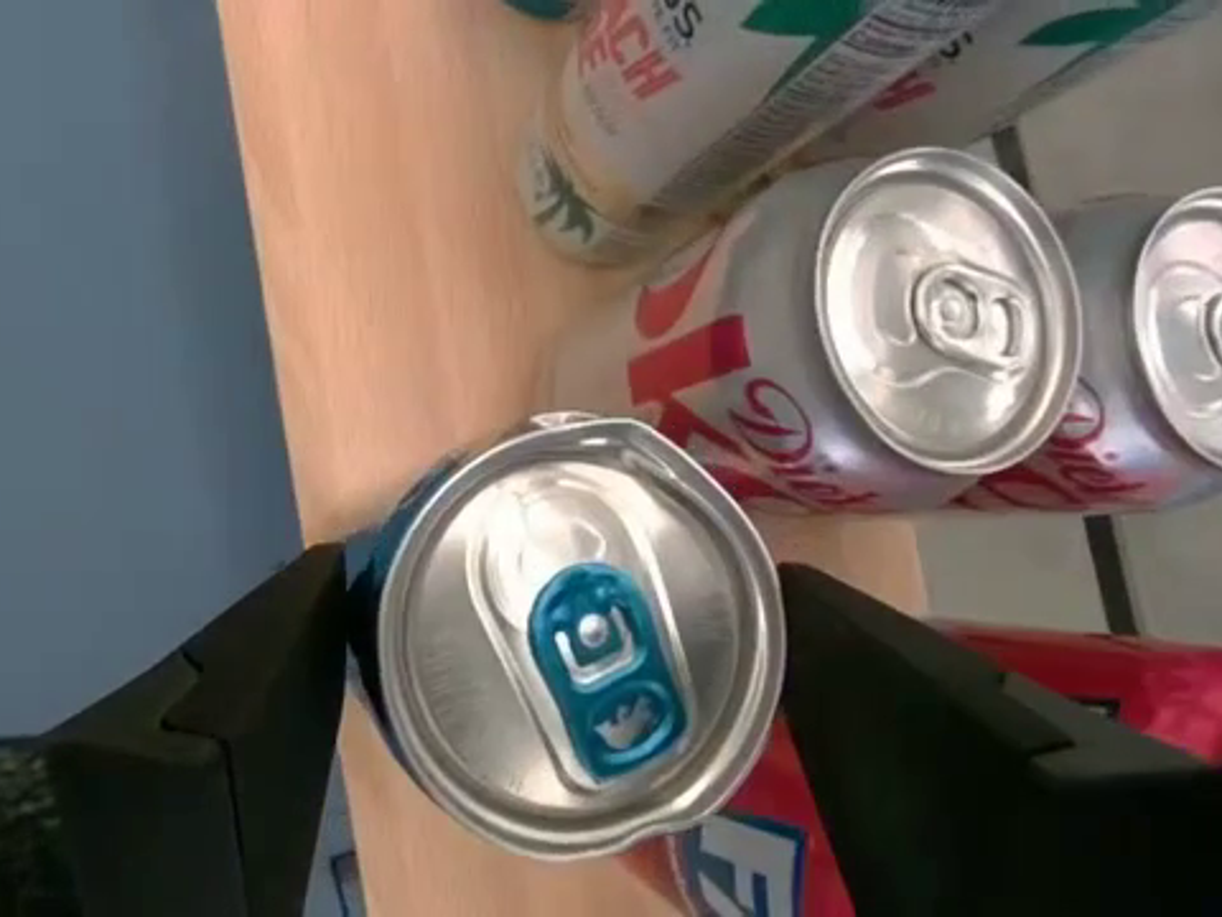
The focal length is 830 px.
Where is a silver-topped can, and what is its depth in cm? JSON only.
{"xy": [1182, 424], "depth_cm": 14.5}
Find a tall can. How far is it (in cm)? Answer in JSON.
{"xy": [841, 347], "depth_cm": 12.7}
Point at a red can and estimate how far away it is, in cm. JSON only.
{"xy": [1210, 699], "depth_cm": 15.4}
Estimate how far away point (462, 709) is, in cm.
10.8
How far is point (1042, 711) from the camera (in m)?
0.07
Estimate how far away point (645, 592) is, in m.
0.12
